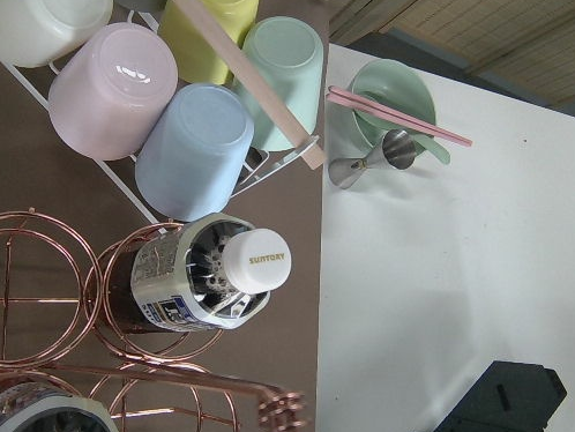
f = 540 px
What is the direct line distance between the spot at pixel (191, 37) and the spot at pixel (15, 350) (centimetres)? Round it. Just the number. 28
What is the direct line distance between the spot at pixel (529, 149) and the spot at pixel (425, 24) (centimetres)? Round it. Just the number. 98
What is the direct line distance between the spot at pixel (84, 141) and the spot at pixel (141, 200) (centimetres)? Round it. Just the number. 11
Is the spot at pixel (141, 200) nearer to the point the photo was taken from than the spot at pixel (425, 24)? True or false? True.
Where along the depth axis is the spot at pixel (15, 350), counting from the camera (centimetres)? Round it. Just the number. 41
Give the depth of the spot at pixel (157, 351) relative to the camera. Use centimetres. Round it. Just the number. 46
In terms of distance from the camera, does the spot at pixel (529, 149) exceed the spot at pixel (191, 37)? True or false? True.
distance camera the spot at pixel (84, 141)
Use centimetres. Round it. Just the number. 37
